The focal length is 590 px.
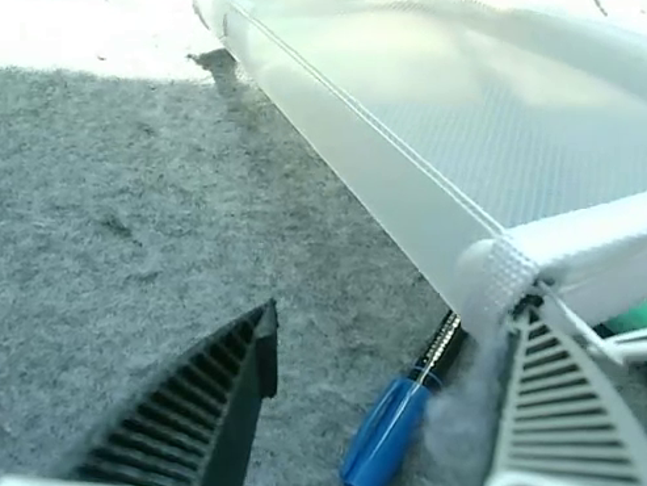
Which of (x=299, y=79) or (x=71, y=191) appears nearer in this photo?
(x=299, y=79)

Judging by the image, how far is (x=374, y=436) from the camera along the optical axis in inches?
7.44

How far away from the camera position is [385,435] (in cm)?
18.9

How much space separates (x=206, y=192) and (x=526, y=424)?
0.582 ft

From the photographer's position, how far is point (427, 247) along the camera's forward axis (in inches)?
5.69

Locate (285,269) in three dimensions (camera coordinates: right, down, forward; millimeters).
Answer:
(-15, 10, 227)

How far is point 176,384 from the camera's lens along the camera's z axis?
0.332ft

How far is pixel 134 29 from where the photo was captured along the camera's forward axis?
290 mm

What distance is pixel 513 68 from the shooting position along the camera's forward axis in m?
0.23

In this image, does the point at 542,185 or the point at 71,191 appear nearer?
the point at 542,185

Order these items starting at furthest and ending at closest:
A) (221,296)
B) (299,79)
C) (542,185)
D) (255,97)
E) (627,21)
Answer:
(627,21), (255,97), (221,296), (299,79), (542,185)

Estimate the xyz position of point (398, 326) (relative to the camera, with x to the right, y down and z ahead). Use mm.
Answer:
(27, 30, 218)

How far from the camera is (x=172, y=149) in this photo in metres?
0.25

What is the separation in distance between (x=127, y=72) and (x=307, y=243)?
125 millimetres

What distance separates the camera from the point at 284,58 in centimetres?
20.2

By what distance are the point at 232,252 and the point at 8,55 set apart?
0.16 metres

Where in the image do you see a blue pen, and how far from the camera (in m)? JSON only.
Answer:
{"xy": [386, 439], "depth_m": 0.188}

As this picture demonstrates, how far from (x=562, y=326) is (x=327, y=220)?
0.432 ft
